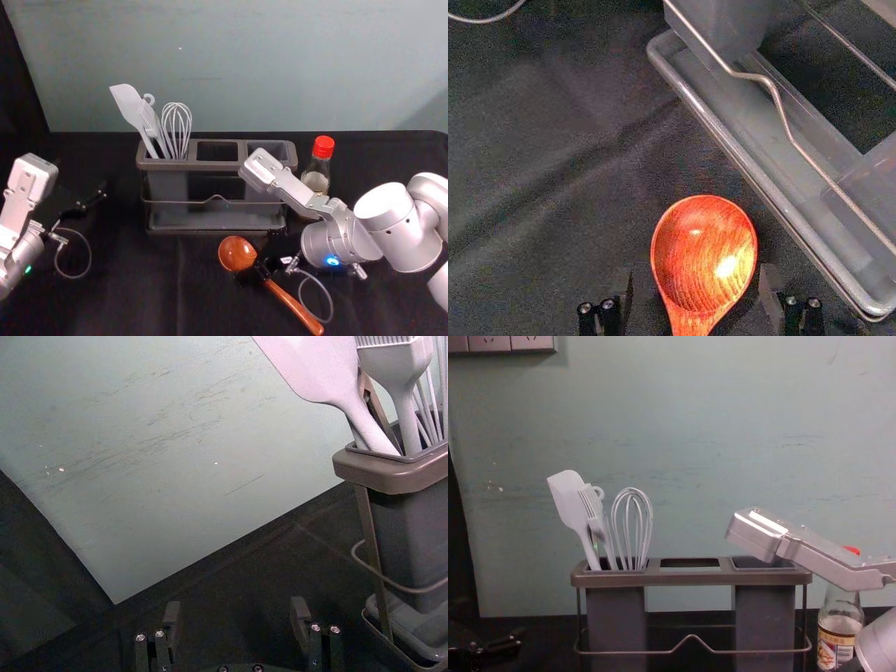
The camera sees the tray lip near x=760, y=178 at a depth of 20.8 centimeters.
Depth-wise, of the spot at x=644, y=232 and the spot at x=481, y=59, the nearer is the spot at x=644, y=232.
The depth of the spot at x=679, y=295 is 18.6 centimeters.
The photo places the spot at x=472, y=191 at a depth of 22.6 centimeters.
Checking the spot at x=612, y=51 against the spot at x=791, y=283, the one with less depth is the spot at x=791, y=283.
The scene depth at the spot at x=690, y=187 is 22.4 centimeters.
